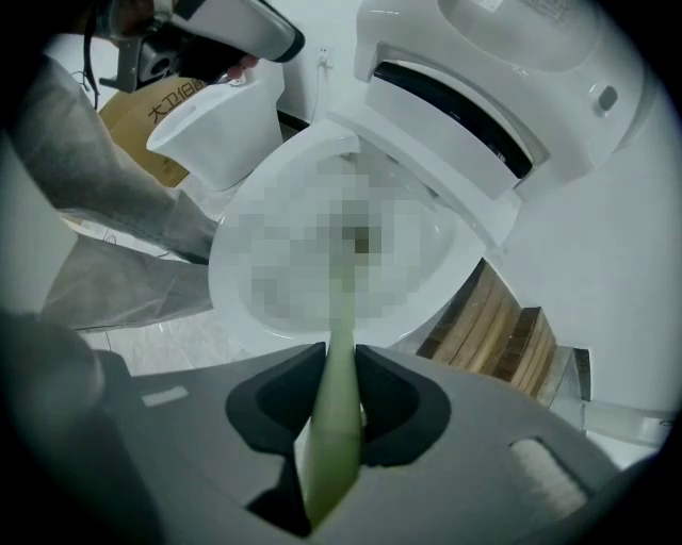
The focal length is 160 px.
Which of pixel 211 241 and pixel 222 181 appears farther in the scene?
pixel 222 181

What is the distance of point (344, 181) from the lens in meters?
0.357

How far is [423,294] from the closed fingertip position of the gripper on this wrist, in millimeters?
152

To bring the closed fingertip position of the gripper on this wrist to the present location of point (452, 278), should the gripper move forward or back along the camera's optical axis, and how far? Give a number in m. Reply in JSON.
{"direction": "forward", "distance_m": 0.100}

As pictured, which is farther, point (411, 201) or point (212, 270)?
point (411, 201)

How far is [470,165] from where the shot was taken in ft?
0.588

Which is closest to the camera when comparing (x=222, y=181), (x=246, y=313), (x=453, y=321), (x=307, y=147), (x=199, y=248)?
(x=246, y=313)

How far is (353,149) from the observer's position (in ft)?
0.920

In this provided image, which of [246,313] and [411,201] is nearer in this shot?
[246,313]

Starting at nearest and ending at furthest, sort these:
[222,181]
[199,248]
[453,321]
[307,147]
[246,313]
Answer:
[246,313], [307,147], [199,248], [453,321], [222,181]

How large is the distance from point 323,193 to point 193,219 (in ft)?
1.022

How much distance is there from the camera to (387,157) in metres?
0.265

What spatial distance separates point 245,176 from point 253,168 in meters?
0.052

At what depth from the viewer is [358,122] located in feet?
0.745

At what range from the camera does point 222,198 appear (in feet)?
2.141

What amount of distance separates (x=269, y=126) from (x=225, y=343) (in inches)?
39.66

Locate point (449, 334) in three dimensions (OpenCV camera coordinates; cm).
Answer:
(37.5, 23.1, 47.5)

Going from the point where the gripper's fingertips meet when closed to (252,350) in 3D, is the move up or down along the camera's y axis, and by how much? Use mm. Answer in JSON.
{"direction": "down", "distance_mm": 57}

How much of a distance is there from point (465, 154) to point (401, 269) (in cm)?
23.7

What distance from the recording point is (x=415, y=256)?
31.9 centimetres

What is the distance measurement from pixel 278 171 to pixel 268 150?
0.643 m

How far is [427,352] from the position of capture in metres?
0.490

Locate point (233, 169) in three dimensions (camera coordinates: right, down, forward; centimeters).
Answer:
(-48.8, -45.0, 59.3)

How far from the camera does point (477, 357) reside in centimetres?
45.6

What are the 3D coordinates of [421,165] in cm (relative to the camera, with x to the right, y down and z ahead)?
(12.7, -16.2, 21.4)

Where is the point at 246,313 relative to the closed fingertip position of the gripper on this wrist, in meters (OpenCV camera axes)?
(-0.119, 0.008, 0.089)

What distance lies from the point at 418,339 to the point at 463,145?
24.03 inches
